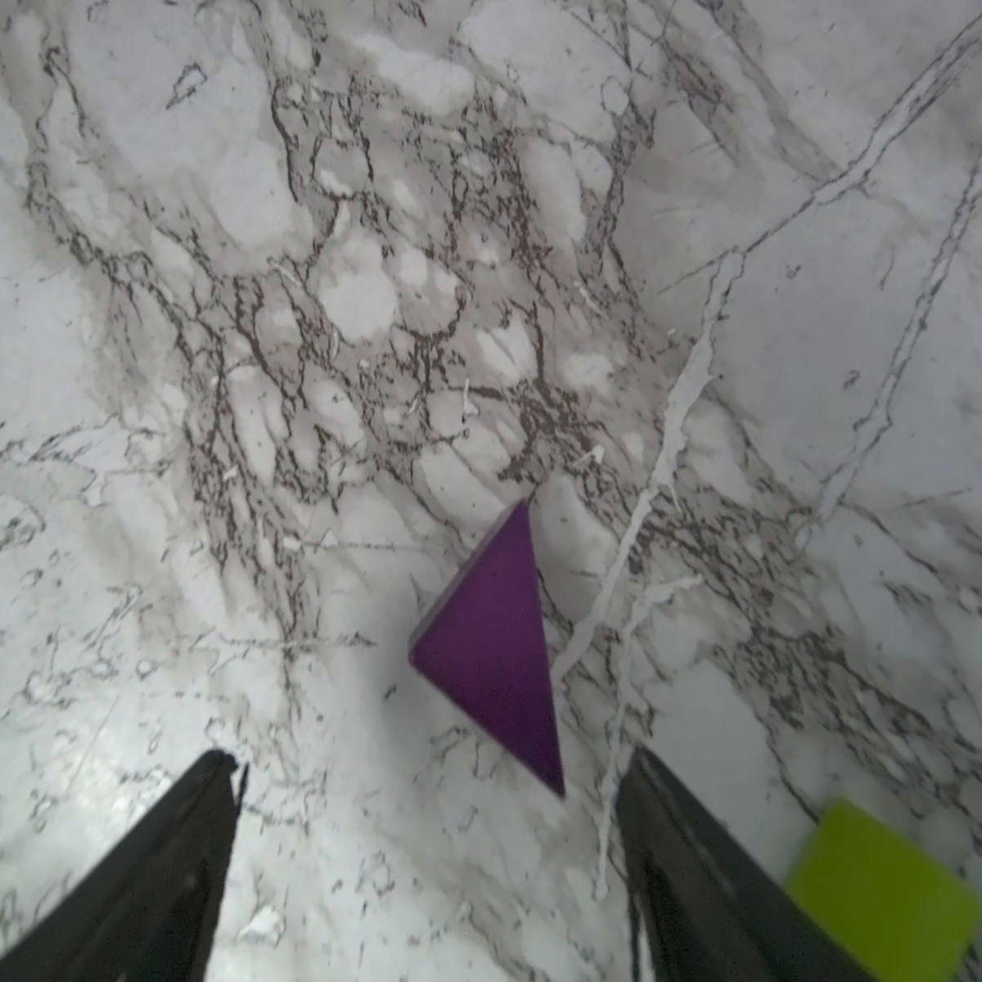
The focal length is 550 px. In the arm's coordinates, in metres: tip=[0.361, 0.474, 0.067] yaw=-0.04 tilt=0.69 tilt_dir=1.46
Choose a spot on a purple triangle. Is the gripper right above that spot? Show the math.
Purple triangle: at (494, 655)
Going straight down, the gripper lands at: (428, 739)
Gap right in the picture ≈ 0.013 m
Gap up in the picture ≈ 0.021 m
Picture right, in the arm's axes = (cos(yaw), sin(yaw)) = (cos(-0.04), sin(-0.04)) = (0.999, -0.040)
Picture up, in the arm's axes = (-sin(yaw), cos(yaw)) = (0.040, 0.999)
Move = gap right × picture right + gap up × picture up = 0.013 × (0.999, -0.040) + 0.021 × (0.040, 0.999) = (0.014, 0.020) m
Target = tip + move = (0.361, 0.474) + (0.014, 0.020) = (0.375, 0.494) m
Distance to move = √(0.014² + 0.020²) = 0.024 m
Lined up (within 0.02 m)? 0.024 ≥ 0.02, so no
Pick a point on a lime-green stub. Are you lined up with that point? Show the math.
Lime-green stub: at (880, 893)
Going straight down, the gripper lands at: (428, 739)
Gap right in the picture ≈ 0.100 m
Gap up in the picture ≈ -0.027 m
Picture right, in the arm's axes = (cos(yaw), sin(yaw)) = (cos(-0.04), sin(-0.04)) = (0.999, -0.040)
Picture up, in the arm's axes = (-sin(yaw), cos(yaw)) = (0.040, 0.999)
Move = gap right × picture right + gap up × picture up = 0.100 × (0.999, -0.040) + (-0.027) × (0.040, 0.999) = (0.099, -0.031) m
Target = tip + move = (0.361, 0.474) + (0.099, -0.031) = (0.460, 0.443) m
Distance to move = √(0.099² + (-0.031)²) = 0.104 m
Lined up (within 0.02 m)? 0.104 ≥ 0.02, so no
